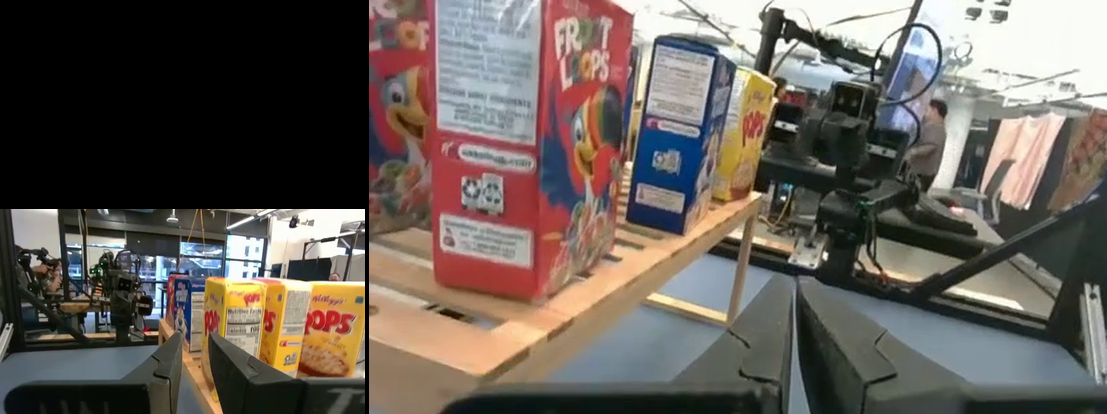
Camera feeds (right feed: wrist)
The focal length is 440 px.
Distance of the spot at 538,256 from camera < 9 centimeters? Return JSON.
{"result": false}
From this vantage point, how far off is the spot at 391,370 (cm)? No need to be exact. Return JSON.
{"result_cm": 13}
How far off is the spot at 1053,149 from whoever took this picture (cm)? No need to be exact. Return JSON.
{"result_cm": 431}
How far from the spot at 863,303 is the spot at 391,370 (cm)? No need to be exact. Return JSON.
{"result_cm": 63}
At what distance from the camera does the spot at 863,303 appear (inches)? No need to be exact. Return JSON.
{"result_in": 27}
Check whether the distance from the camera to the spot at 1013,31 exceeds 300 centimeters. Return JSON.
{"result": true}
